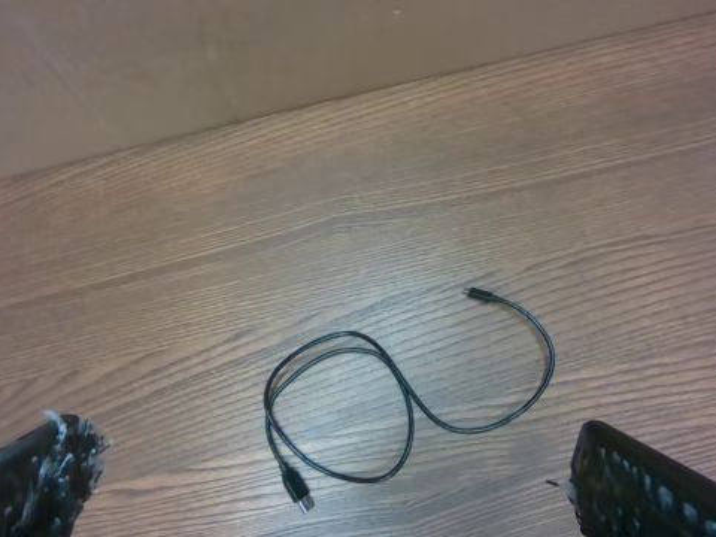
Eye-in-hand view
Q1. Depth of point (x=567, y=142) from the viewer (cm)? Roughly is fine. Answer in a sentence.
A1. The depth of point (x=567, y=142) is 56 centimetres.

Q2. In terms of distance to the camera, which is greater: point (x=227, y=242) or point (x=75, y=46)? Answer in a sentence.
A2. Ranking point (x=227, y=242) and point (x=75, y=46) by depth, the farther comes out as point (x=227, y=242).

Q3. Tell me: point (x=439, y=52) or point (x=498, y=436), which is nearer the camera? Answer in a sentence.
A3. The nearer to the camera, of point (x=439, y=52) and point (x=498, y=436), is point (x=498, y=436).

